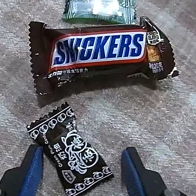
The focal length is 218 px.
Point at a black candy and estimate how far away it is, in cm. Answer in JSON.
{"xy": [70, 156], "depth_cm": 11.8}
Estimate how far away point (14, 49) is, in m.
0.13
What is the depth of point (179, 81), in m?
0.13
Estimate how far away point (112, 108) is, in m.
0.13
